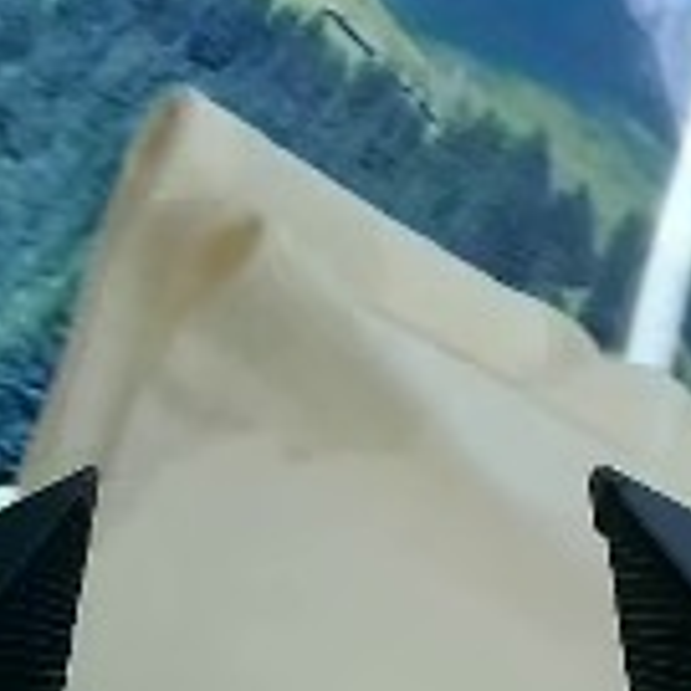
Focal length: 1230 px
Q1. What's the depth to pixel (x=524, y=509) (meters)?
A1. about 0.333 m

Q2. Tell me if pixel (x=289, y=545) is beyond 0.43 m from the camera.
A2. no

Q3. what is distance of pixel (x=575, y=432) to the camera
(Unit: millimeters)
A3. about 356 mm

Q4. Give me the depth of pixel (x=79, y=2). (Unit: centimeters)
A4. about 27.8 cm

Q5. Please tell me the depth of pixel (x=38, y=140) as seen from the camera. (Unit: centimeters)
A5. about 26.6 cm

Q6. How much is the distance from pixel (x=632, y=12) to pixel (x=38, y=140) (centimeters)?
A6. about 23.1 cm

